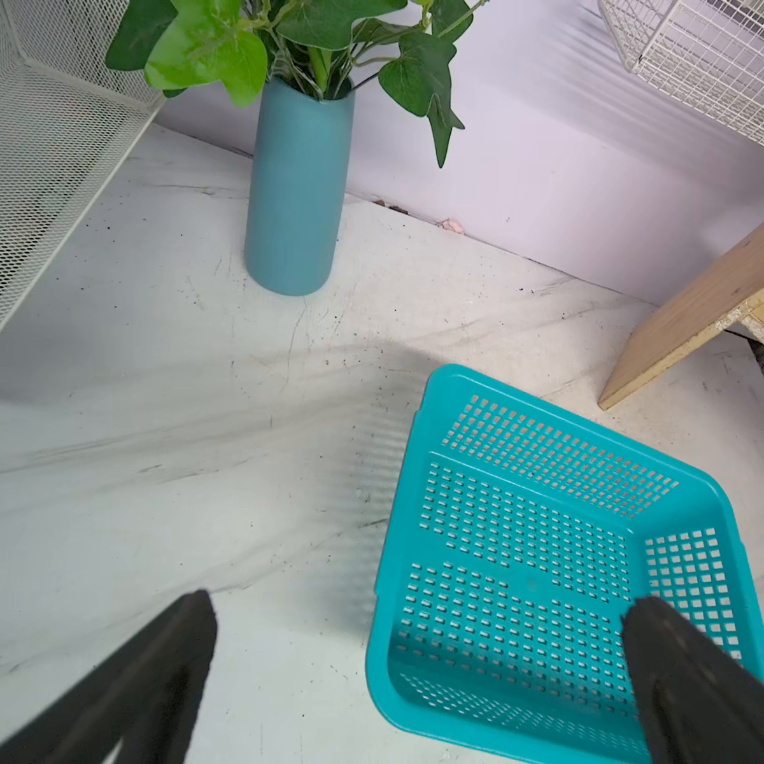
**Question:** Along the gripper's pointing direction, how far is the fingertip plane from the teal basket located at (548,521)? [cm] Just the number.
**Answer:** 30

**Question:** Relative to my gripper, is the teal basket on the left or the right?
**Answer:** right

**Question:** up or down in the cam view to aim at the blue pot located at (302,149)
**Answer:** up

**Question:** how much to nudge the hand left or right for the blue pot
[cm]
**Answer:** left 11

